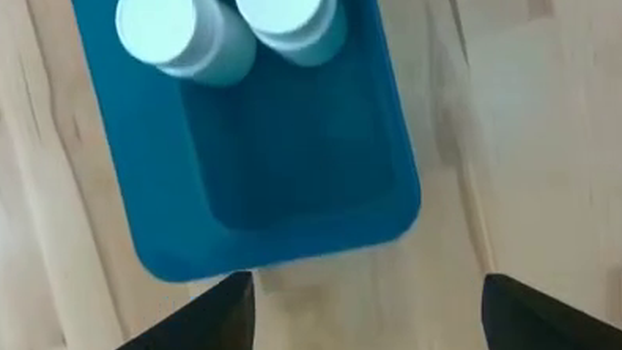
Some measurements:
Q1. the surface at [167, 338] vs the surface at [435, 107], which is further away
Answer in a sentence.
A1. The surface at [435, 107] is more distant.

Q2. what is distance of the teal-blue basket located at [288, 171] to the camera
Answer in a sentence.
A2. That's 10.9in.

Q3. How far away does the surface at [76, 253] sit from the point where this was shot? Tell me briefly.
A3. Estimated at 12.0in.

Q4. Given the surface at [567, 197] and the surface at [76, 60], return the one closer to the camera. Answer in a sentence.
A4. The surface at [567, 197] sits closer.

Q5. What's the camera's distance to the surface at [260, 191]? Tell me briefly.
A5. Roughly 11.1in from the viewpoint.

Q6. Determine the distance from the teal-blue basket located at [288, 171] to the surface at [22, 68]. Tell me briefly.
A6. Straight line: 6.6in.

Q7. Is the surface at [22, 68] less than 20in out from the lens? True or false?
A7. true

